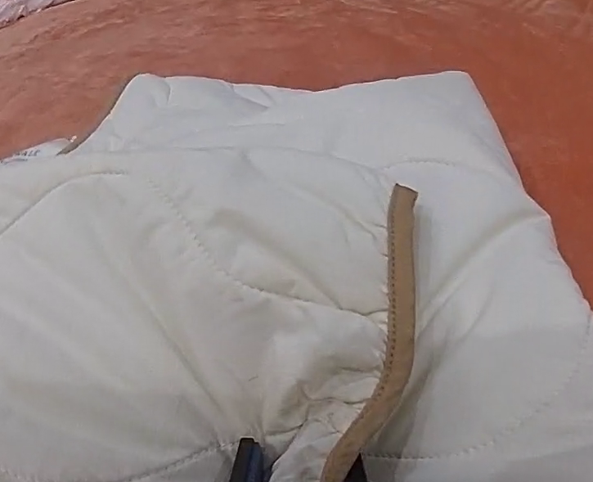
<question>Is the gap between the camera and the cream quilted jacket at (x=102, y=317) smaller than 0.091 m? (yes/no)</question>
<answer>No</answer>
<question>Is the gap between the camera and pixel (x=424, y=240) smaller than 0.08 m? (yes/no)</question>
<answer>No</answer>
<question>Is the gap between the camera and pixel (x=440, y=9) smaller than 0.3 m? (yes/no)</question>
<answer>No</answer>
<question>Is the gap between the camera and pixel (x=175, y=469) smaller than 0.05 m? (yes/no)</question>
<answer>No</answer>
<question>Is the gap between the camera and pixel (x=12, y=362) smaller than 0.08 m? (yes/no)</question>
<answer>No</answer>
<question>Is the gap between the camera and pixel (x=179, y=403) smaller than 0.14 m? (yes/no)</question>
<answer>Yes</answer>
